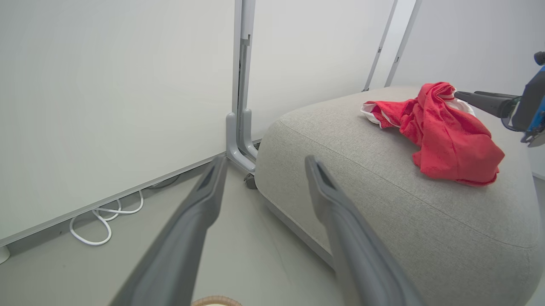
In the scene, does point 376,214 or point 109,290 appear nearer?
point 376,214

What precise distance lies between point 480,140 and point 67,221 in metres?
0.982

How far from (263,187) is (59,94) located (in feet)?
1.661

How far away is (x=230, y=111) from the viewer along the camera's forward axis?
765 mm

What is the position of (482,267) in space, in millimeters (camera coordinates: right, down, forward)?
(290, 167, 270)

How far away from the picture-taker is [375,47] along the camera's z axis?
131.7cm

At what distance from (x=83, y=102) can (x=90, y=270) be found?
399mm

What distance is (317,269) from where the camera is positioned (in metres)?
0.555

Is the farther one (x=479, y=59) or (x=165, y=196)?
(x=479, y=59)

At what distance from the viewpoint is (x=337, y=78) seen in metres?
1.186

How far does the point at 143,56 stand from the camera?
49.1 centimetres

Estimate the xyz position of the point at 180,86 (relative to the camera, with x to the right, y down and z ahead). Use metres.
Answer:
(-0.264, -0.173, 0.591)

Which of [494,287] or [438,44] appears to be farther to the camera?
[438,44]

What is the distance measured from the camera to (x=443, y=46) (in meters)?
1.106

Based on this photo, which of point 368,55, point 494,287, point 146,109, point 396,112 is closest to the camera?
point 494,287

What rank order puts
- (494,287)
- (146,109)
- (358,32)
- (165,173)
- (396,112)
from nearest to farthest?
(494,287), (396,112), (146,109), (165,173), (358,32)

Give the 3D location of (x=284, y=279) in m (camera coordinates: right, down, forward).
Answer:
(0.030, 0.338, 0.523)

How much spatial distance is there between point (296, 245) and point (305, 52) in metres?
0.762

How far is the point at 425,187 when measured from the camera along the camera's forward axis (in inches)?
13.18

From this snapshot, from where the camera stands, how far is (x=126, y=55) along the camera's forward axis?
18.31 inches

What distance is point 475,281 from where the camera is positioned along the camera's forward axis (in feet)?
0.899

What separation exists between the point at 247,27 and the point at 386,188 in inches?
24.19

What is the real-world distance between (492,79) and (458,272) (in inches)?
46.98
